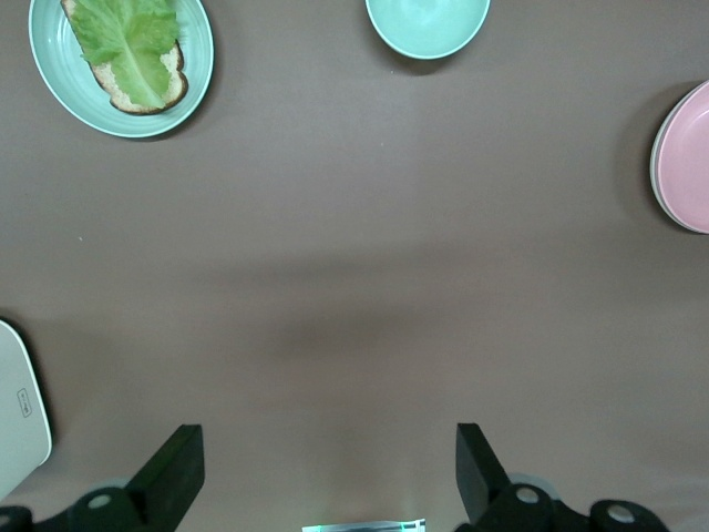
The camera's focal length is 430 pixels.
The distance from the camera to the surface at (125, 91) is 18.8 inches.
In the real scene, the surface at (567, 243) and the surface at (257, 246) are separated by 16.3 inches, point to point.
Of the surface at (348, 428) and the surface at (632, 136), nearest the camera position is the surface at (632, 136).
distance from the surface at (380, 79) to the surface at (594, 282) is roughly 15.5 inches
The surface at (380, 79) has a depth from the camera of 20.4 inches.
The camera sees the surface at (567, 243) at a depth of 22.6 inches.
